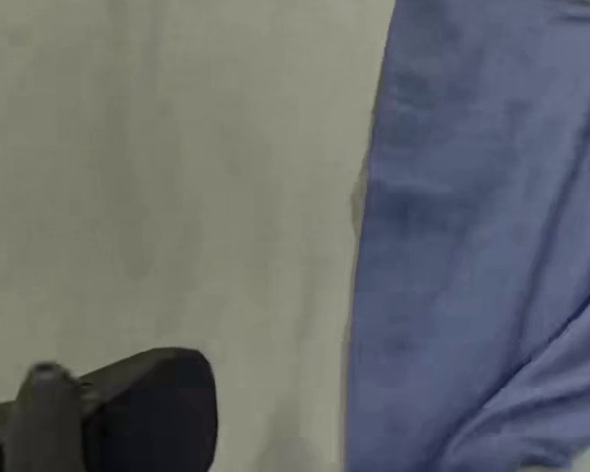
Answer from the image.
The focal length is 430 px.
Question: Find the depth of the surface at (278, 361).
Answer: 15.6 centimetres

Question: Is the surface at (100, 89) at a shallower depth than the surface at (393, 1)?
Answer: yep

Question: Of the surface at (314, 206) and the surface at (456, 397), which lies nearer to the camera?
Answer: the surface at (456, 397)

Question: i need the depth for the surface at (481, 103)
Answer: 23.6 centimetres

